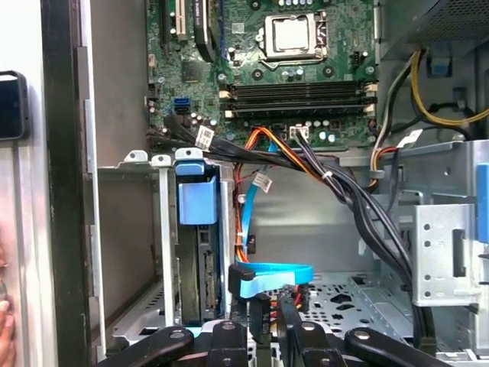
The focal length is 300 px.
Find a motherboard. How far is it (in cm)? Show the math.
Location: (237, 66)
Edges: (148, 74), (375, 74)
Apparent size = 375 - 148 = 227 px
Physical size: about 24.4 cm
Distance from the camera = focal length * physical size / apparent size = 300 * 24.4 / 227 = 32.2 cm
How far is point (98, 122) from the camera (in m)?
0.23
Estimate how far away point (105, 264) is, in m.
0.23
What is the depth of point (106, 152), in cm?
23.4
